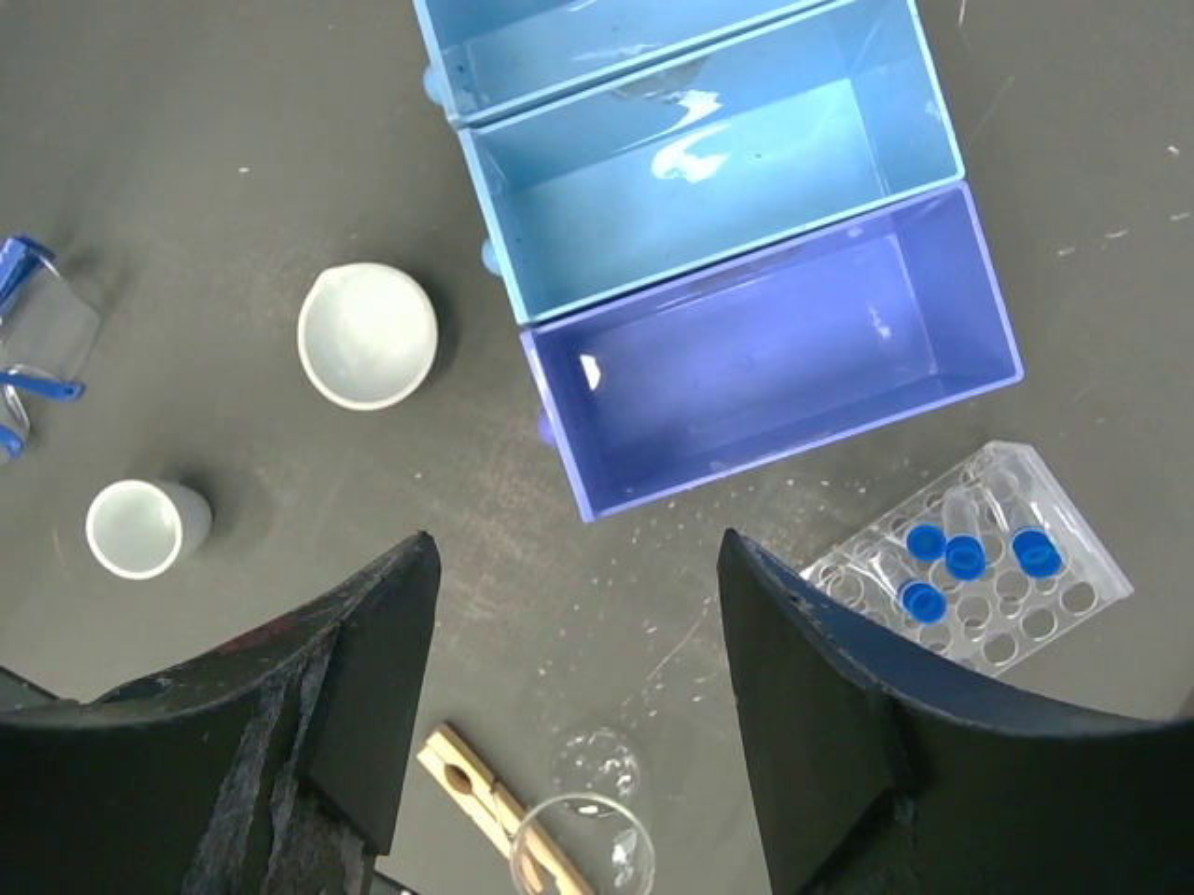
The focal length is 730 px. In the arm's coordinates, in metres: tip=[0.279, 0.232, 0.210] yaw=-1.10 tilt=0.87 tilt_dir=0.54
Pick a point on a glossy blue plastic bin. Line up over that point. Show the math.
Glossy blue plastic bin: at (844, 330)
Where the gripper would land: (609, 504)
Error right in the image ≈ 0.103 m
Error up in the image ≈ 0.075 m
Image right, in the arm's axes = (cos(yaw), sin(yaw)) = (cos(-1.10), sin(-1.10)) = (0.454, -0.891)
Image up, in the arm's axes = (-sin(yaw), cos(yaw)) = (0.891, 0.454)
Move = error right × image right + error up × image up = 0.103 × (0.454, -0.891) + 0.075 × (0.891, 0.454) = (0.114, -0.058) m
Goal = tip + move = (0.279, 0.232) + (0.114, -0.058) = (0.393, 0.174) m
Length of the move = √(0.114² + (-0.058)²) = 0.128 m
Lined up before moving (within 0.02 m)? 0.128 ≥ 0.02, so no
